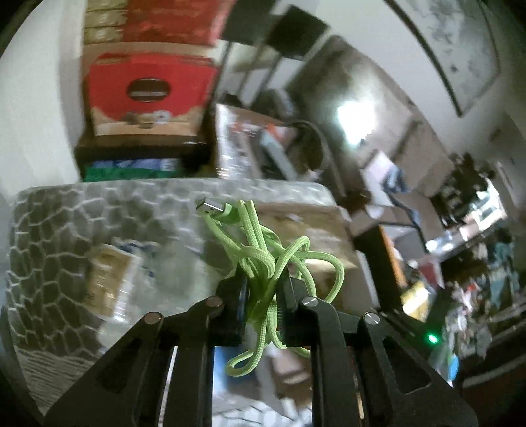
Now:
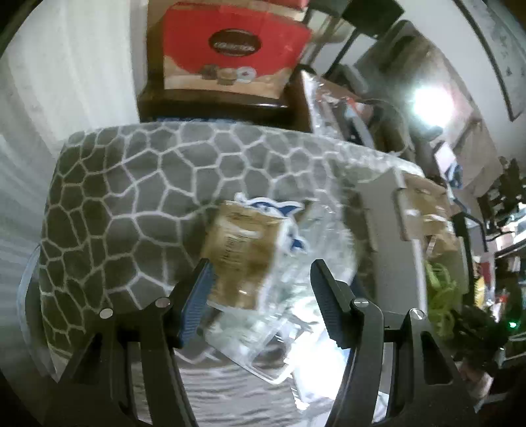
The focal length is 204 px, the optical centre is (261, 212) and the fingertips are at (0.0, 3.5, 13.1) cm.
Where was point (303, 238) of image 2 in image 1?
[155, 270]
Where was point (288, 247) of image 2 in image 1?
[144, 277]
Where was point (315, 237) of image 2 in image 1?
[166, 269]
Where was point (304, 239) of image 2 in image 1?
[156, 271]
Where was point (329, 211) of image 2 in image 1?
[187, 246]
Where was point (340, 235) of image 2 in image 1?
[192, 267]
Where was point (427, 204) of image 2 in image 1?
[291, 229]
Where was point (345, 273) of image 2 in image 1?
[191, 299]
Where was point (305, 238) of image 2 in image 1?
[157, 270]
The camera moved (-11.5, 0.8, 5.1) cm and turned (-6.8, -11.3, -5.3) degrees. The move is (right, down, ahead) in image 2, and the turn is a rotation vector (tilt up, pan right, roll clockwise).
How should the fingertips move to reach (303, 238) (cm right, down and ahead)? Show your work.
Match in image 1: (155, 270)
Lens distortion: too large to triangulate
Depth by eye: about 17.6 cm
Right of the camera = (x - centre x) * depth / focal length = (303 - 261) * 17.6 / 204 = 3.6 cm
Down from the camera = (y - centre y) * depth / focal length = (238 - 212) * 17.6 / 204 = 2.2 cm
From the fingertips = (right, down, depth) - fingertips = (3.6, 2.2, 17.6) - (0.0, 3.5, 13.1) = (3.6, -1.3, 4.5) cm
Between the fingers? no
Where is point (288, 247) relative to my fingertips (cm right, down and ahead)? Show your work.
Match in image 1: (144, 277)
Lens distortion: too large to triangulate
Depth by eye: about 16.5 cm
Right of the camera = (x - centre x) * depth / focal length = (288 - 261) * 16.5 / 204 = 2.2 cm
Down from the camera = (y - centre y) * depth / focal length = (247 - 212) * 16.5 / 204 = 2.8 cm
From the fingertips = (right, down, depth) - fingertips = (2.2, 2.8, 16.5) - (0.0, 3.5, 13.1) = (2.2, -0.7, 3.4) cm
Between the fingers? no
